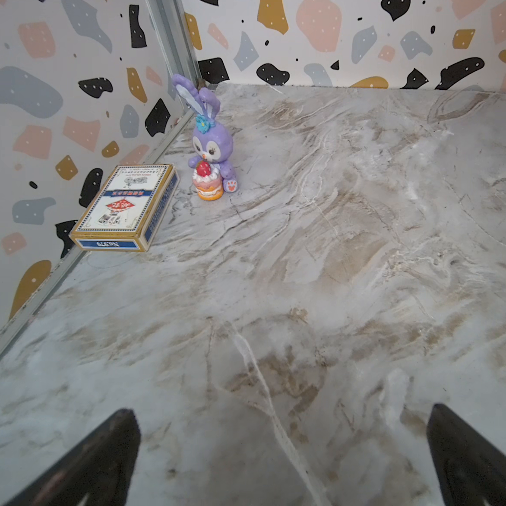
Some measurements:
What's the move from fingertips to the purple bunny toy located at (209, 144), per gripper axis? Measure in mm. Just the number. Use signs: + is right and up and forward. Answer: [-63, 56, 202]
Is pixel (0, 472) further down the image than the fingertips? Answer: yes
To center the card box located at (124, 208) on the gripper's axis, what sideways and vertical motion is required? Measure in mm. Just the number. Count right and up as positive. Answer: [-136, 11]
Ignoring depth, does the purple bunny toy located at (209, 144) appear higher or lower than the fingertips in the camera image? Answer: higher
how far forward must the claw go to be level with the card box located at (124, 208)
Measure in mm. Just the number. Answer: 179
